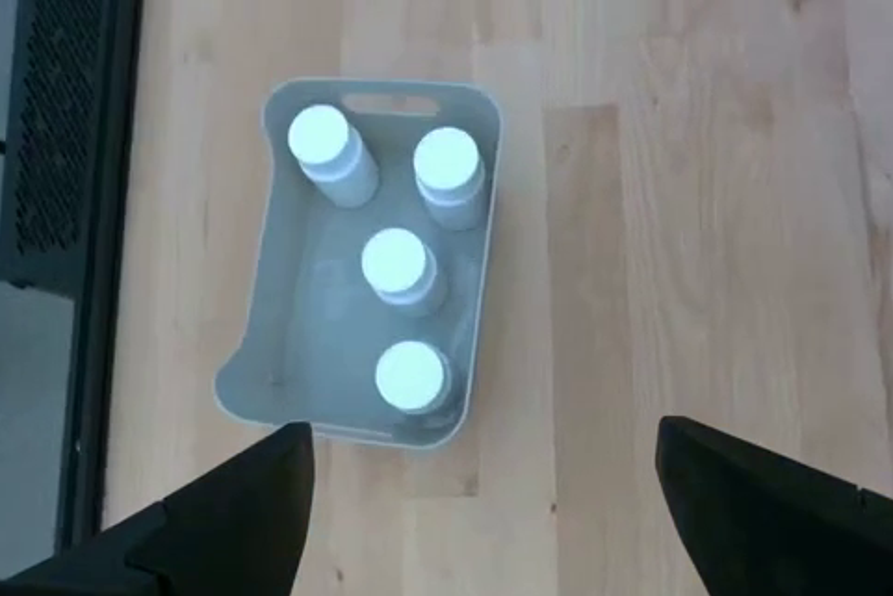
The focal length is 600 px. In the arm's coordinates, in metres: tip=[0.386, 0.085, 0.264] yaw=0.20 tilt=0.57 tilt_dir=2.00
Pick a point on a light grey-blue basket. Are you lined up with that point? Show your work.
Light grey-blue basket: pixel (314, 346)
Where the gripper would land: (506, 449)
Gap right in the picture ~ -0.124 m
Gap up in the picture ~ 0.068 m
Picture right, in the arm's axes = (cos(yaw), sin(yaw)) = (cos(0.20), sin(0.20)) = (0.980, 0.199)
Picture up, in the arm's axes = (-sin(yaw), cos(yaw)) = (-0.199, 0.980)
Move = gap right * picture right + gap up * picture up = -0.124 * (0.980, 0.199) + 0.068 * (-0.199, 0.980) = (-0.135, 0.042) m
Target = tip + move = (0.386, 0.085) + (-0.135, 0.042) = (0.251, 0.127) m
Length of the move = sqrt((-0.135)**2 + 0.042**2) = 0.141 m
Lined up (within 0.02 m)? 0.141 >= 0.02, so no
